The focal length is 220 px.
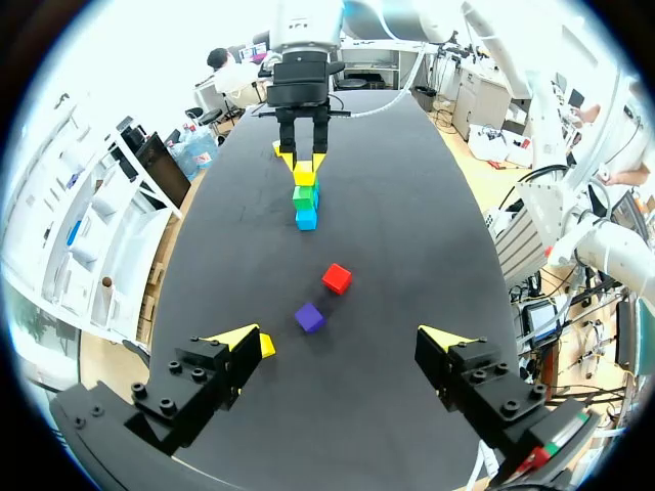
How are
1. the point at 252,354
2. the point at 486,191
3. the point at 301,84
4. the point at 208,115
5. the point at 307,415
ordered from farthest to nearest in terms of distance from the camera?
the point at 208,115 > the point at 486,191 > the point at 307,415 > the point at 301,84 > the point at 252,354

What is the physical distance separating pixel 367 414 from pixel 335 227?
1.009 feet

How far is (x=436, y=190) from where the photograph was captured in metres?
0.404

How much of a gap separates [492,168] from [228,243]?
2.117 meters

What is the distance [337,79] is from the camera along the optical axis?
6.344ft

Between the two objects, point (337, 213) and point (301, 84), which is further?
point (337, 213)

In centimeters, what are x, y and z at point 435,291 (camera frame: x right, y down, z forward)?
(15.2, 6.3, 30.6)

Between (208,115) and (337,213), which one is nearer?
(337,213)

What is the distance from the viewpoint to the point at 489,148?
143.3 centimetres

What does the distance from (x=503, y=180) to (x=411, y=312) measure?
1.899 meters

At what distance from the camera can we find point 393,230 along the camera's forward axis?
1.201 ft

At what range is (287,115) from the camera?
0.257m

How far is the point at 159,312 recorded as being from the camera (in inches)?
12.63

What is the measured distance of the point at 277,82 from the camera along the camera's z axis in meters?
0.194

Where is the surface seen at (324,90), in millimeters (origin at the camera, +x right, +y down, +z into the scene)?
(-14, -183, 196)

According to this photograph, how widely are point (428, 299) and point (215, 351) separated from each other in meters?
0.302

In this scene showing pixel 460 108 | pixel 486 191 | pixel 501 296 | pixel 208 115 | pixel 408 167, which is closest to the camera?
pixel 501 296

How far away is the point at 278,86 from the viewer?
7.23 inches

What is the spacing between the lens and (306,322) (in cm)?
27.4

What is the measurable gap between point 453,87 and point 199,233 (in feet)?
10.556

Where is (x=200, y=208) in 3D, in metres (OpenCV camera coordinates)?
(-0.339, -0.104, 0.447)

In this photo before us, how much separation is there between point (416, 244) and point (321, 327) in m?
0.203

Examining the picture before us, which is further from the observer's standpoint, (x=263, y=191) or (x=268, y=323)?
(x=263, y=191)
